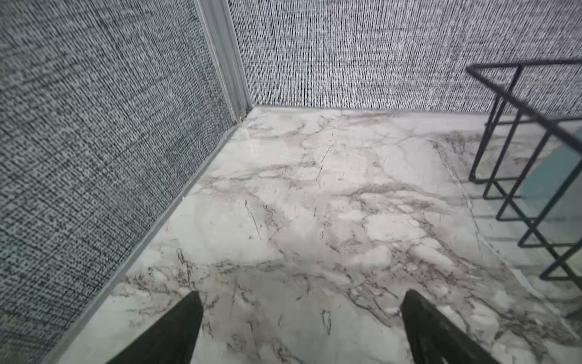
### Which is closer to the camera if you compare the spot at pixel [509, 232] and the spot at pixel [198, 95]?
spot at pixel [509, 232]

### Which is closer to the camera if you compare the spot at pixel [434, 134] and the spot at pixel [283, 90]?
spot at pixel [434, 134]

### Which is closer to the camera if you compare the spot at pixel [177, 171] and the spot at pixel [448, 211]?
spot at pixel [448, 211]

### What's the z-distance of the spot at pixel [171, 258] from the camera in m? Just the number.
0.22

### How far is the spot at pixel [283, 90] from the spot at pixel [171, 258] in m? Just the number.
0.38

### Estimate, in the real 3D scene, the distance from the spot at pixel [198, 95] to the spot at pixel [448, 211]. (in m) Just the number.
0.43

